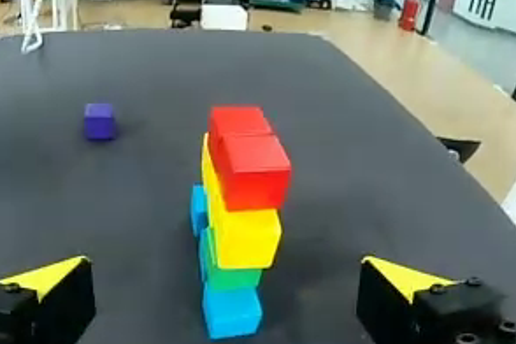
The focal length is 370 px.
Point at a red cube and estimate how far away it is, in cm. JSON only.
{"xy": [250, 162], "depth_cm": 18.2}
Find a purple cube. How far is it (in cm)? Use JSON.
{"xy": [97, 114], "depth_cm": 36.4}
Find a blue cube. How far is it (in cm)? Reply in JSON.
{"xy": [234, 313], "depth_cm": 20.2}
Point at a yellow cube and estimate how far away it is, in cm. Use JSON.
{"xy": [246, 234], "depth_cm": 18.2}
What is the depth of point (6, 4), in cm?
338.2
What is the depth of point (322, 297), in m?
0.247
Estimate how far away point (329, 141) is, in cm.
42.7
